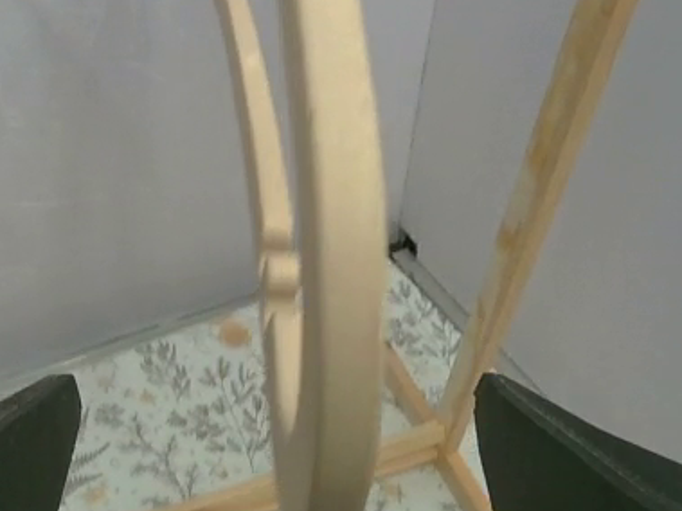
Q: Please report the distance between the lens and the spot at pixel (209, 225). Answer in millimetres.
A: ~642mm
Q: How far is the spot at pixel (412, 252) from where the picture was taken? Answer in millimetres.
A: ~769mm
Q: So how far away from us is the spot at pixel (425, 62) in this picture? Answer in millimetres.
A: ~659mm
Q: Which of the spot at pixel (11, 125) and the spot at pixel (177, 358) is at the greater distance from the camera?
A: the spot at pixel (177, 358)
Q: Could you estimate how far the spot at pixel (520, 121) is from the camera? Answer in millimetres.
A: ~581mm
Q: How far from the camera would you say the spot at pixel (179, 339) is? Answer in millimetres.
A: ~633mm
